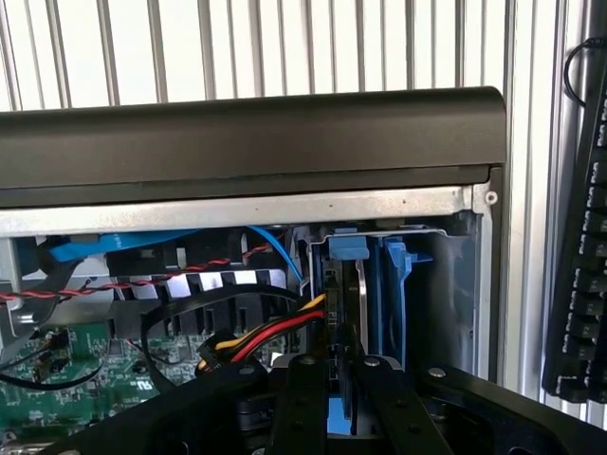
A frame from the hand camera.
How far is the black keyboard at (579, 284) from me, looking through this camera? 0.301 meters.
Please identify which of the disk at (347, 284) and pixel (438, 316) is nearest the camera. The disk at (347, 284).
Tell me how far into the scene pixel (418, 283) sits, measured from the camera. 0.212 meters.
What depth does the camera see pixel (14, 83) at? 0.304 meters.
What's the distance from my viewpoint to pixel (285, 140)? 0.139 meters.
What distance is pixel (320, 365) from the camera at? 0.104 meters.
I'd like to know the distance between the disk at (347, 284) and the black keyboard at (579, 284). 0.245 meters.
